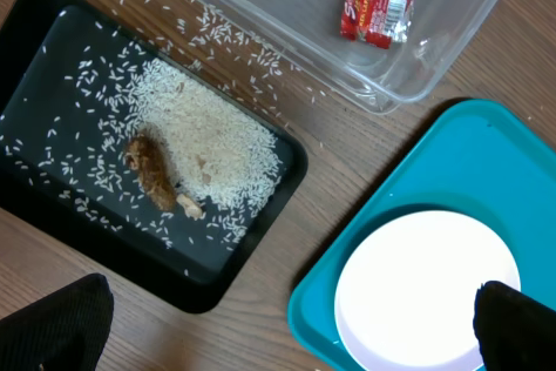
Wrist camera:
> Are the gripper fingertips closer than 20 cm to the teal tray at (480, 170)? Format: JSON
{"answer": false}
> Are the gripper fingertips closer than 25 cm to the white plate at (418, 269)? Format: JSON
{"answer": false}
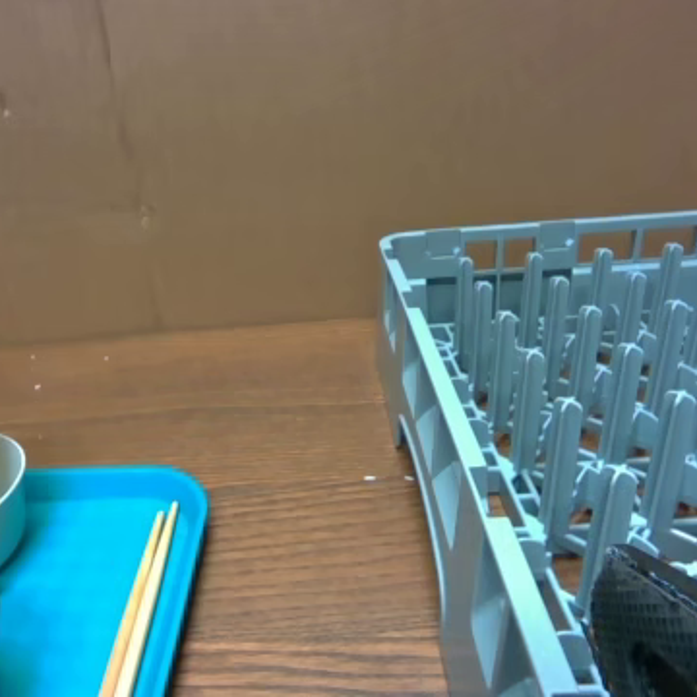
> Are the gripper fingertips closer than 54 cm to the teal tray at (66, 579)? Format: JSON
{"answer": true}
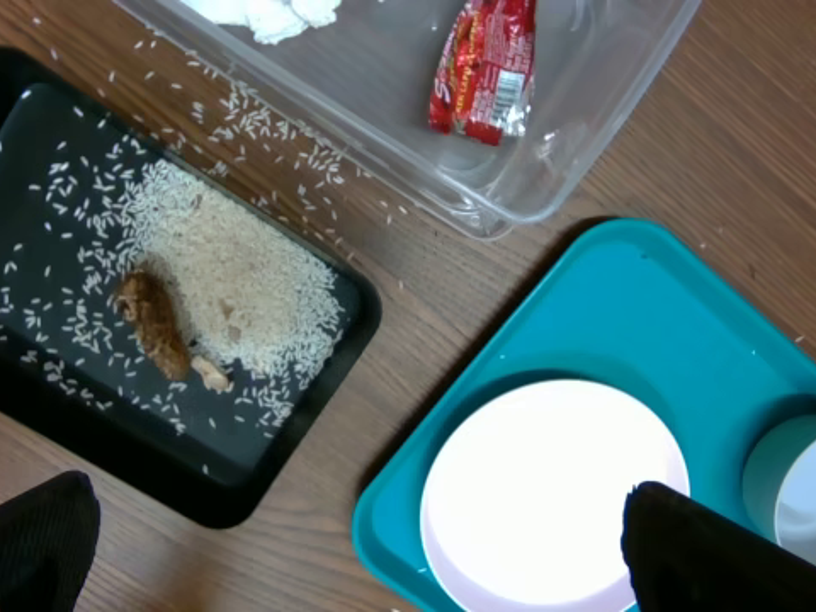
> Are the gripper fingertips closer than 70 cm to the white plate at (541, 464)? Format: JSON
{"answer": true}
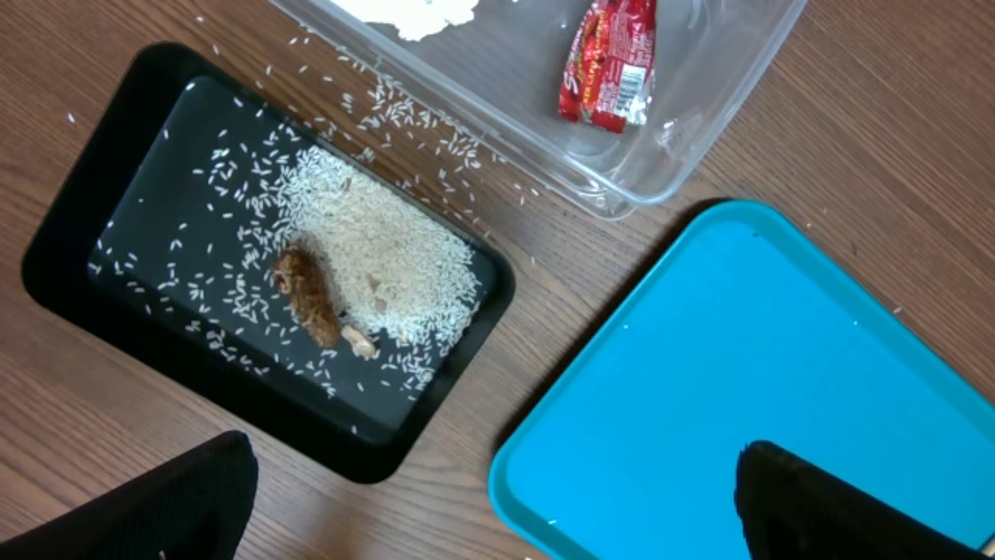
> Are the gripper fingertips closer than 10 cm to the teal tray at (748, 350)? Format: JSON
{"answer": false}
